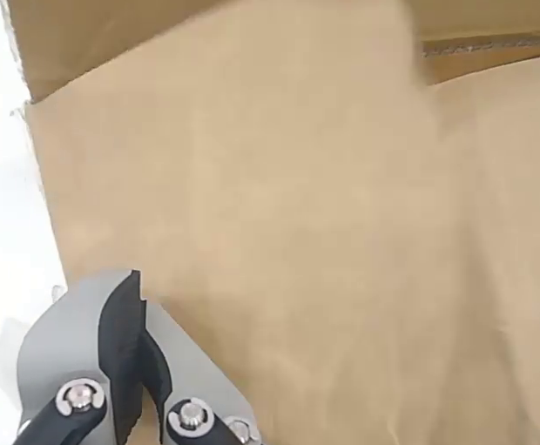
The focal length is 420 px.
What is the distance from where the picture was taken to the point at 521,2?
229 millimetres

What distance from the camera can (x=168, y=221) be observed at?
0.148 m

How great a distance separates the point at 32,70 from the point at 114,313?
9.3 centimetres

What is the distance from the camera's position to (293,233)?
16.2cm

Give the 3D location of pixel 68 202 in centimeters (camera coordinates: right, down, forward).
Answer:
(-6.9, -0.9, 13.9)

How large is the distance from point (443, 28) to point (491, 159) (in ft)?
0.233

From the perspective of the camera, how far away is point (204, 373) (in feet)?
0.335

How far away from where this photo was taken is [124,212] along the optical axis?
14.4 cm

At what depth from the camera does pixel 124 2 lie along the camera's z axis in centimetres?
14.1

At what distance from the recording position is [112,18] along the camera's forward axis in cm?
14.2

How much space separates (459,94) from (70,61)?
19.2 centimetres

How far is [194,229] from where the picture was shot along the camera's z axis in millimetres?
150

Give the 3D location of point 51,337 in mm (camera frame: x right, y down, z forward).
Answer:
(-52, 27, 90)

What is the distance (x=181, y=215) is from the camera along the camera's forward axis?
15.0 centimetres

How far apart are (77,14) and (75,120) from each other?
0.033 meters

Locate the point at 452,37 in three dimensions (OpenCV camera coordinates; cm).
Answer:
(7.7, -7.9, 22.4)
